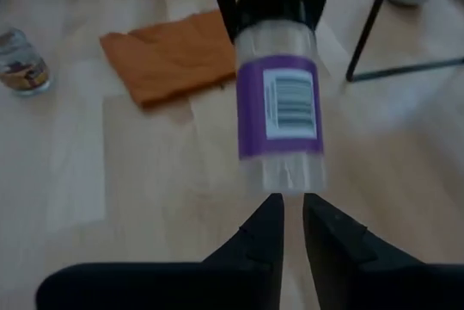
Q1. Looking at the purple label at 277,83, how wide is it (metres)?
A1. around 0.043 m

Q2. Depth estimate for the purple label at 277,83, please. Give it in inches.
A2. around 5.5 in

